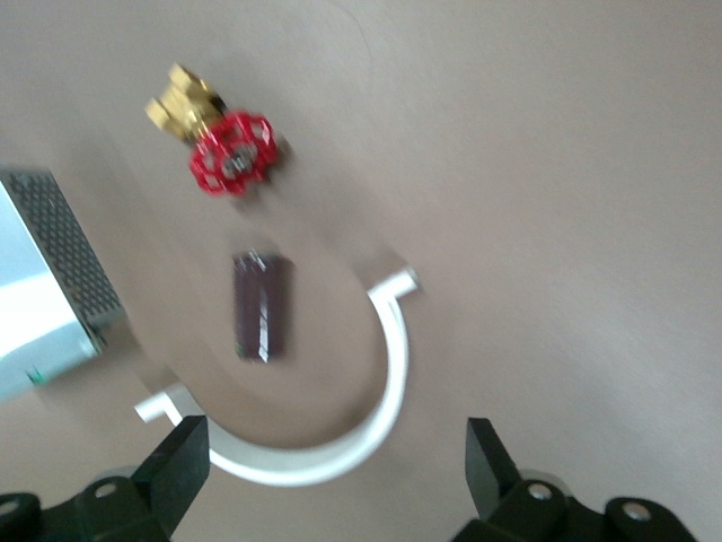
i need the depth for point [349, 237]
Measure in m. 0.266m
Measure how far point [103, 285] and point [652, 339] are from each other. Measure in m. 0.345m
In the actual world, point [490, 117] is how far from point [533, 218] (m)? 0.061m
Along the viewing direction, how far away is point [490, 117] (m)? 0.242m
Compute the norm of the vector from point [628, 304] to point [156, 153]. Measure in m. 0.299m
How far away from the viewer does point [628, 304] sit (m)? 0.248m
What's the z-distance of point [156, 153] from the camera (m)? 0.275m
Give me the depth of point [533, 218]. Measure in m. 0.248m
